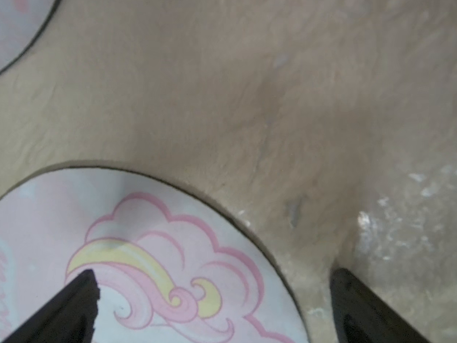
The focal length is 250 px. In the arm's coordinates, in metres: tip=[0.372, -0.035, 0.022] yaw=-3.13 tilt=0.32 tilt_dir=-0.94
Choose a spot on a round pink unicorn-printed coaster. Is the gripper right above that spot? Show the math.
Round pink unicorn-printed coaster: pixel (171, 233)
Spot straight below the gripper: (221, 267)
Error right in the image ~ -0.022 m
Error up in the image ~ 0.012 m
Image right, in the arm's axes = (cos(yaw), sin(yaw)) = (cos(-3.13), sin(-3.13)) = (-1.000, -0.012)
Image up, in the arm's axes = (-sin(yaw), cos(yaw)) = (0.012, -1.000)
Move = error right * image right + error up * image up = -0.022 * (-1.000, -0.012) + 0.012 * (0.012, -1.000) = (0.022, -0.012) m
Target = tip + move = (0.372, -0.035) + (0.022, -0.012) = (0.394, -0.047) m
Length of the move = sqrt(0.022**2 + (-0.012)**2) = 0.025 m
Lined up (within 0.02 m)? 0.025 >= 0.02, so no
